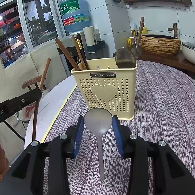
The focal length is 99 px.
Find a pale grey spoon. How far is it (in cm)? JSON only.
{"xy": [98, 122], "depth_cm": 12.6}
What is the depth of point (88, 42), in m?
0.743
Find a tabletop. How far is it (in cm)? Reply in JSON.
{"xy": [169, 118], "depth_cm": 22.2}
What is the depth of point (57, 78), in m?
1.035
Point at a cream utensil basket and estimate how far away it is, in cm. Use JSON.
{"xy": [106, 92], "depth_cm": 21.7}
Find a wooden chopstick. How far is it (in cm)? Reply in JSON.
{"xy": [42, 82], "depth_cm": 15.6}
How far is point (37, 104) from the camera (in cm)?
14.2
